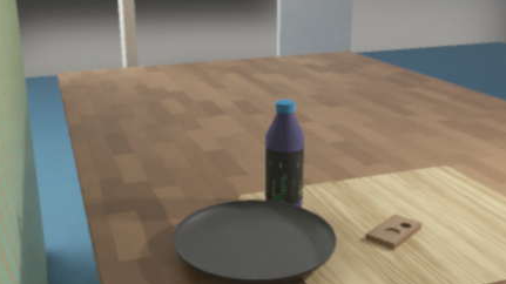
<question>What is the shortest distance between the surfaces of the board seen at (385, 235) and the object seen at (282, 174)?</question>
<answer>~0.123 m</answer>
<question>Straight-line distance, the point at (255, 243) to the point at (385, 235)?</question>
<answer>~0.180 m</answer>
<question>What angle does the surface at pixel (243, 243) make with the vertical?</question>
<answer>~90°</answer>
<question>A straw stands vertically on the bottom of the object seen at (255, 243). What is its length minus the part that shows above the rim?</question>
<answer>~0.020 m</answer>
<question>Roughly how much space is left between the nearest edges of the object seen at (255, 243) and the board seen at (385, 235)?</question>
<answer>~0.050 m</answer>
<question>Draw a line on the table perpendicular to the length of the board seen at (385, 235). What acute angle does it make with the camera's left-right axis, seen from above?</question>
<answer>~41°</answer>
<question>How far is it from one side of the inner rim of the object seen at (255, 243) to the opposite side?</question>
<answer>~0.216 m</answer>
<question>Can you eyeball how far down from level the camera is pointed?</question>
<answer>~19°</answer>
